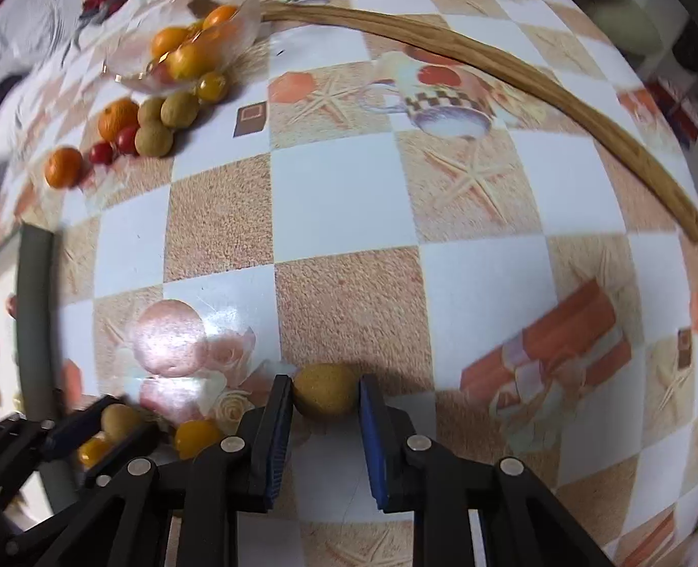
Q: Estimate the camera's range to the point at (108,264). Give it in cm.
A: Around 15.6 cm
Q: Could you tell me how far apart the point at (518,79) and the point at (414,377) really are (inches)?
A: Around 7.1 in
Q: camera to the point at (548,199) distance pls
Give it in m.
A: Around 0.134 m
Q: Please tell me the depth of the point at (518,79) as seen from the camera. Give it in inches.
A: Around 5.5 in
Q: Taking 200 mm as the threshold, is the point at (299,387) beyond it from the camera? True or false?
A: False
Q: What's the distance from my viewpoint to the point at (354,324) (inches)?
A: Around 5.3 in
